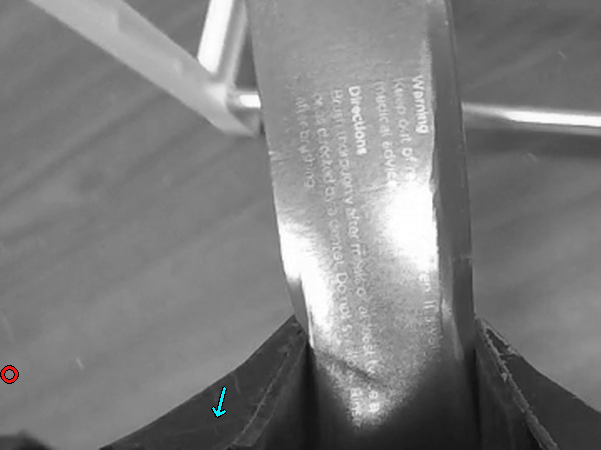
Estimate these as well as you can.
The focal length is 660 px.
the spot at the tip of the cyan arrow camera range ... 0.092m
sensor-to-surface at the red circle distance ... 0.333m
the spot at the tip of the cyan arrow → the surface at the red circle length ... 0.277m
